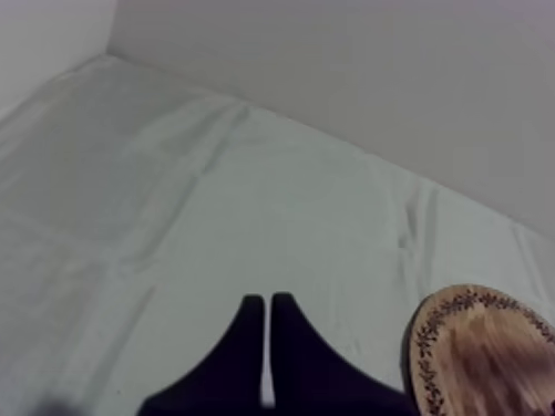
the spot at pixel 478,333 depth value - 39.5 cm.
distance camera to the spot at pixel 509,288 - 49.2 cm.
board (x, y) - 484,342
